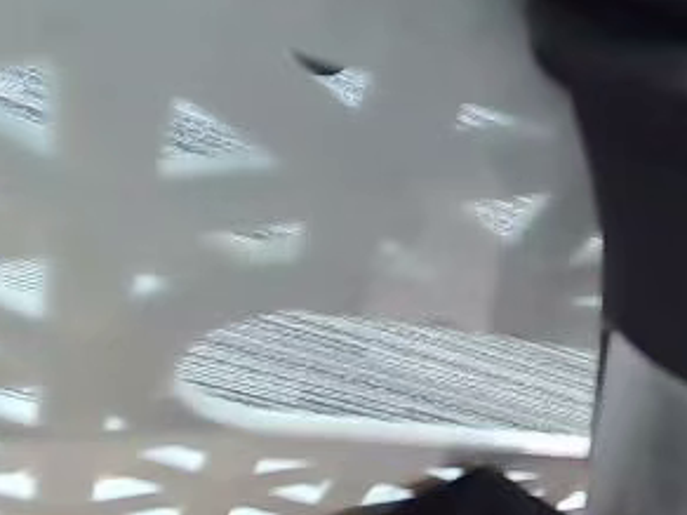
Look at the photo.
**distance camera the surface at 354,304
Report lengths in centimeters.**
I'd say 9.6 centimeters.

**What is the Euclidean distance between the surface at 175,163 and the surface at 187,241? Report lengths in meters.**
I'd say 0.013 meters.

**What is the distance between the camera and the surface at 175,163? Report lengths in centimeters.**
The depth is 8.1 centimeters.

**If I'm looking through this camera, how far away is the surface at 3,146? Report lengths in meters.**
I'd estimate 0.078 meters.

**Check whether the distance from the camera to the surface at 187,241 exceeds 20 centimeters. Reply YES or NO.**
NO

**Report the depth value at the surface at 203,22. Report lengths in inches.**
2.7 inches, roughly.

